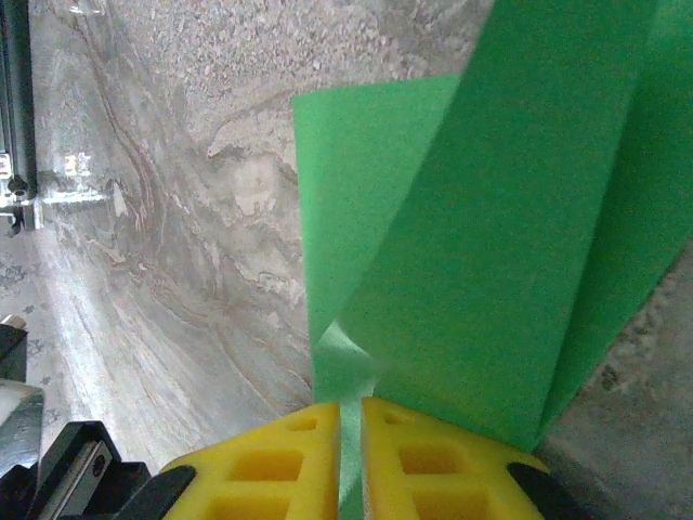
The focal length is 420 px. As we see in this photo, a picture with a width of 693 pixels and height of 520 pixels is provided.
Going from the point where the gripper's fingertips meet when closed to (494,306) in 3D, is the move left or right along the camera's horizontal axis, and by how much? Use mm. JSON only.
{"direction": "right", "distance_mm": 22}

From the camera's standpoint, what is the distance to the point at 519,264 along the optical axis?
62mm

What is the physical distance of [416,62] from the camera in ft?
0.230

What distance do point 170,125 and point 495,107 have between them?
12.4 cm

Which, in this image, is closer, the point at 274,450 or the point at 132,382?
the point at 274,450

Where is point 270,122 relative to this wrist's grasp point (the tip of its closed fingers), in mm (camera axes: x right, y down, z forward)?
(-20, -69, 11)

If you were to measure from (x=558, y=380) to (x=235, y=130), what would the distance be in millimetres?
99

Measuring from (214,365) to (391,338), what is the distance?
0.101 meters

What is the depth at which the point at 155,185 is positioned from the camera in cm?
17.1

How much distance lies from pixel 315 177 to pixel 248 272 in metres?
0.047

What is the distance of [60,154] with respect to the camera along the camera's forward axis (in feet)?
0.983

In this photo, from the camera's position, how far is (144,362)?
0.239 meters

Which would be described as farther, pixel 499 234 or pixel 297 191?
pixel 297 191

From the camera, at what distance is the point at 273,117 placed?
0.102m

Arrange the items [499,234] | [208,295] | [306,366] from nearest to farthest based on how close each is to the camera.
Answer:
1. [499,234]
2. [306,366]
3. [208,295]

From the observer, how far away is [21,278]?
629 mm

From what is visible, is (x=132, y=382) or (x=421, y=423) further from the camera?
(x=132, y=382)

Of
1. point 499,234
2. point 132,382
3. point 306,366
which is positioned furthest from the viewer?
point 132,382

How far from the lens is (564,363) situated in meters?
0.061

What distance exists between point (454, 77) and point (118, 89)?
0.171m

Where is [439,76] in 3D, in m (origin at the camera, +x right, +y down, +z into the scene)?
(0.014, -0.029, 0.067)

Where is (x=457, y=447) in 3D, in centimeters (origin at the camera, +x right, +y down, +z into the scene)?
(1.8, 3.1, 6.9)

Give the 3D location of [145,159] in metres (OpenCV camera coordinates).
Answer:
(-0.084, -0.042, 0.174)

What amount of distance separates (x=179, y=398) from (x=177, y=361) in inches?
0.89

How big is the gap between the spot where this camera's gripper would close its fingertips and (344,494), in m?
0.025

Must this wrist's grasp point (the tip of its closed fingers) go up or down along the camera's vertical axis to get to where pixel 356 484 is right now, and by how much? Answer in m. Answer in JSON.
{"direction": "down", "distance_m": 0.018}

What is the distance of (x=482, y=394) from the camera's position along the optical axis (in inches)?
2.79
